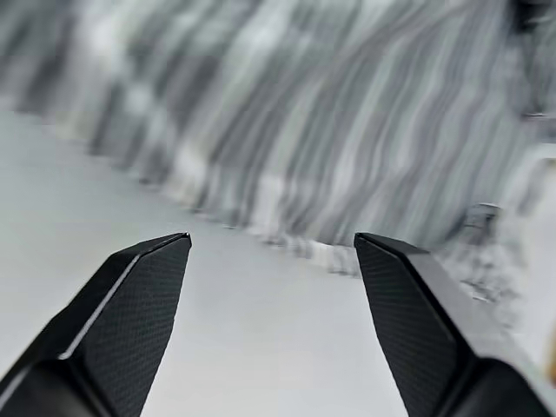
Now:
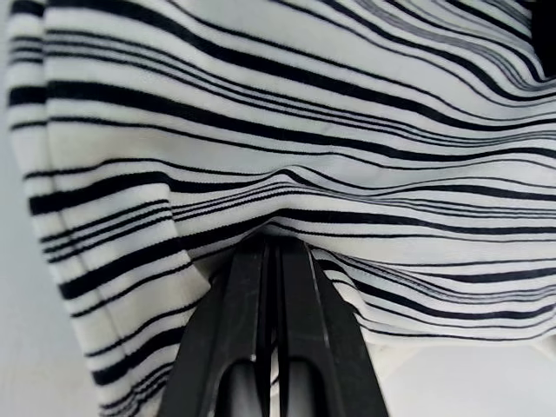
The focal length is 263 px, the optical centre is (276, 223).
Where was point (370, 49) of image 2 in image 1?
out of view
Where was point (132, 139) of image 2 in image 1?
out of view
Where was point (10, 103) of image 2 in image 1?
out of view
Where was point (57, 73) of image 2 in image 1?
out of view
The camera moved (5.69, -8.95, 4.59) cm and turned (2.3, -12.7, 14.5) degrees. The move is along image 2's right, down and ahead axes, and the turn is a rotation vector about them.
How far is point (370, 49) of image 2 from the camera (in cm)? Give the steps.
Same point in image 1: out of view, so can't triangulate
Estimated depth: about 8.4 cm
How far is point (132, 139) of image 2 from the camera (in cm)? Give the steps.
Same point in image 1: out of view, so can't triangulate
Estimated depth: about 6.5 cm
